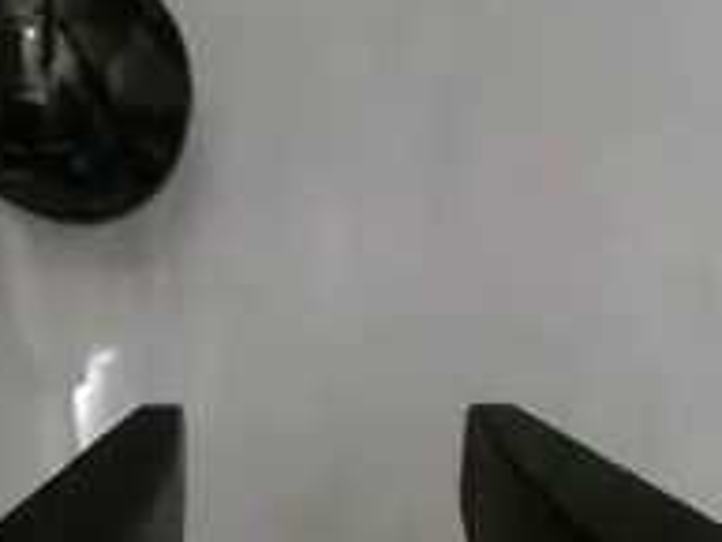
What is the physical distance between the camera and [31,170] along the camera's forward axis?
0.17m

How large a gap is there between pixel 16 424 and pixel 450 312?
0.07m

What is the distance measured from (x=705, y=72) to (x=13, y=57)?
0.350 feet

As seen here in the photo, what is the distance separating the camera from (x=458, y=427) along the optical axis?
18.2 cm

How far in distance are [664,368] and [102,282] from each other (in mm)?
85

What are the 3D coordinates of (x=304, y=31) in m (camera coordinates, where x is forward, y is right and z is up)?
(0.193, -0.009, 0.038)

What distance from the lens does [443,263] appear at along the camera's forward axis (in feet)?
0.61

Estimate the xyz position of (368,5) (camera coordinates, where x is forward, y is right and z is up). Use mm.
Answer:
(194, 1, 42)

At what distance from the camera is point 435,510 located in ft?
0.59

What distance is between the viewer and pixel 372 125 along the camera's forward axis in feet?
0.62

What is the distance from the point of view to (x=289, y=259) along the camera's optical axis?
0.607ft

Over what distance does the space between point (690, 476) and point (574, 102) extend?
0.194ft

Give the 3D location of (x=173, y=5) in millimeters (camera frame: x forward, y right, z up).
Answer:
(191, -30, 42)

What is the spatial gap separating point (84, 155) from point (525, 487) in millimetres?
100

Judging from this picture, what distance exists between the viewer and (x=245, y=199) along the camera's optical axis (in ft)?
0.61

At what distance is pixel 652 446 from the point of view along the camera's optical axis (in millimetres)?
184

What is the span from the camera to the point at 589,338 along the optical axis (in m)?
0.19
